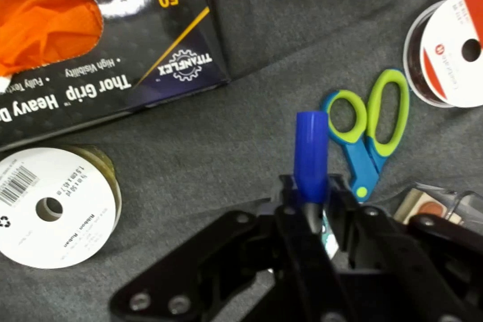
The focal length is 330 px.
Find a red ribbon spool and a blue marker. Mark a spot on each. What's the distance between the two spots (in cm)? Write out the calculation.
Red ribbon spool: at (473, 54), depth ~ 29.1 cm
Blue marker: at (311, 150), depth ~ 16.8 cm
Difference across the image ~ 18.7 cm
Depth difference = 29.1 - 16.8 = 12.3 cm
Straight-line distance = sqrt(difference across the image**2 + depth difference**2) = sqrt(18.7**2 + 12.3**2) = 22.4 cm
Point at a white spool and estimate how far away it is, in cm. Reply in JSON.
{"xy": [48, 210], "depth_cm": 26.7}
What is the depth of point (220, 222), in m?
0.12
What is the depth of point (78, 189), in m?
0.26
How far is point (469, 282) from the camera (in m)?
0.11
